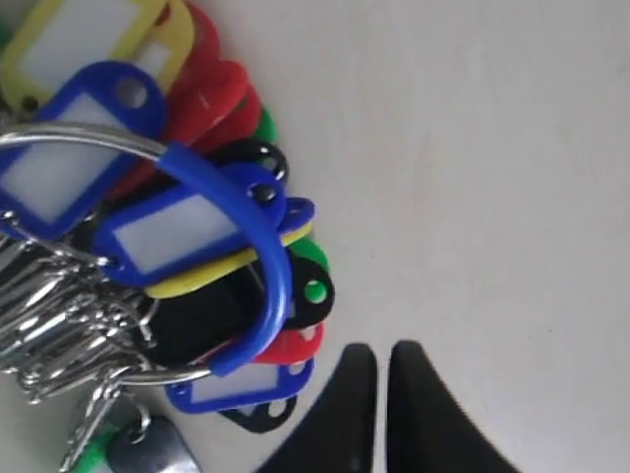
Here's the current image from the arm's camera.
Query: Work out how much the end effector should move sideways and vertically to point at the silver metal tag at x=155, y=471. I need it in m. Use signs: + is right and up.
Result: -0.070, -0.066
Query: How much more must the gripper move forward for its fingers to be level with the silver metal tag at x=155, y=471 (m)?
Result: 0.054
